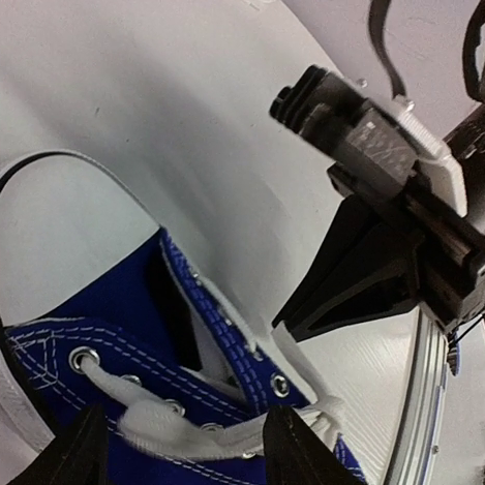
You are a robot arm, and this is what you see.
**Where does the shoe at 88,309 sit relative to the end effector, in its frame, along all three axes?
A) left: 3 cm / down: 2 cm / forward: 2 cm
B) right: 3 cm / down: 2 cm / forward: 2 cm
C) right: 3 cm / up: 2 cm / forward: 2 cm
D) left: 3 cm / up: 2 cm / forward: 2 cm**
D

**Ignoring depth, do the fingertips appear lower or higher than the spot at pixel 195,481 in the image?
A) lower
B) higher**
B

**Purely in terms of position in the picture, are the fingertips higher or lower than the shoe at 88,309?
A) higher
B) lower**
B

